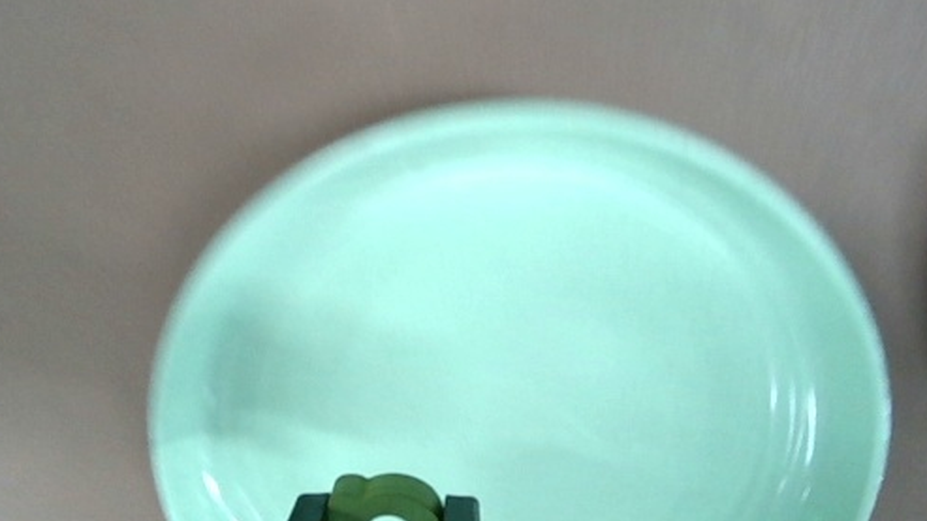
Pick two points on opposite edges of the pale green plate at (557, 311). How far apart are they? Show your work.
True span ≈ 18.5 cm
Edges: (175, 304), (887, 420)
Span in the image = √((887 - 175)² + (420 - 304)²) = 721 px
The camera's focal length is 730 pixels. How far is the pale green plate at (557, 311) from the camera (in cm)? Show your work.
Depth = focal length · true span / span in the image = 730 · 18.5 / 721 = 18.7 cm
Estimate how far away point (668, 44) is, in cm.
18.2
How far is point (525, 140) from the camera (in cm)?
17.6
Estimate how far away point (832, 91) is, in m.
0.18
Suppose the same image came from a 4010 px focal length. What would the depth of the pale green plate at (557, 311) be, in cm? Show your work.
Depth = focal length · true span / span in the image = 4010 · 18.5 / 721 = 102.9 cm
